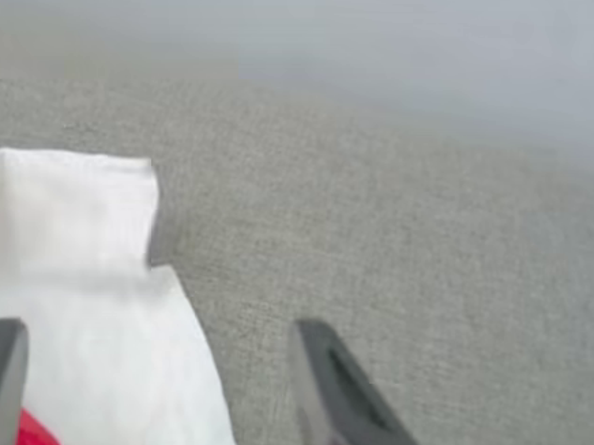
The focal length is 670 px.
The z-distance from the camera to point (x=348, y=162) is 290 millimeters.
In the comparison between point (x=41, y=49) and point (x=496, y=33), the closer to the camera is point (x=41, y=49).
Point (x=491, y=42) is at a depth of 461 millimeters.
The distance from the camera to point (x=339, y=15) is 461 millimeters.
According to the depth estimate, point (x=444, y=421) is 214 millimeters from the camera.
